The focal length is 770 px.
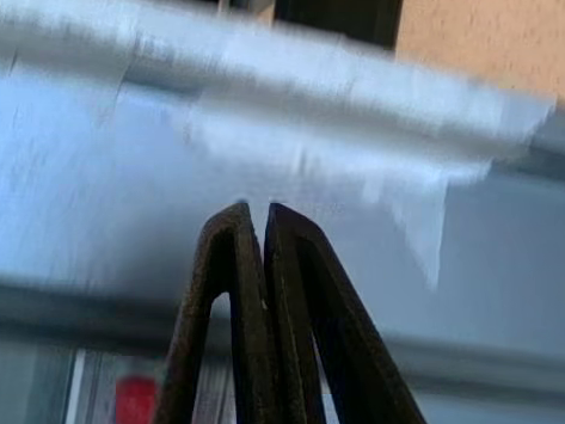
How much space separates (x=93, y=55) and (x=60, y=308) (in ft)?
0.16

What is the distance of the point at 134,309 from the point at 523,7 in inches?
14.71

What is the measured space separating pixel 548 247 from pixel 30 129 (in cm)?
12.4

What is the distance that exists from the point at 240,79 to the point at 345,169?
0.119ft

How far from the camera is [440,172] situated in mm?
183

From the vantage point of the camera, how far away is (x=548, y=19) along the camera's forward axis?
43.9 centimetres

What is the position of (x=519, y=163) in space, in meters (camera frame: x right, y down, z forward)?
(0.053, -0.011, 0.184)

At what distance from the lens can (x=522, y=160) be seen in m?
0.18

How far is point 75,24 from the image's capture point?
0.14m

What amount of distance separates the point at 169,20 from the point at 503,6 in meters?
0.38

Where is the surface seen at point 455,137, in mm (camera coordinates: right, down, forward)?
(36, -16, 171)

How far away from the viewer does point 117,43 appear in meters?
0.14

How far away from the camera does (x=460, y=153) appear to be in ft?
0.59

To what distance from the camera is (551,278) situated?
0.19 m

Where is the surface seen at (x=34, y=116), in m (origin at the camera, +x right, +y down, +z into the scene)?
(-0.049, -0.019, 0.149)

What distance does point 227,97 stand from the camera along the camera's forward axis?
0.16 m

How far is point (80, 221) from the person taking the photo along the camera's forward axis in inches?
5.93
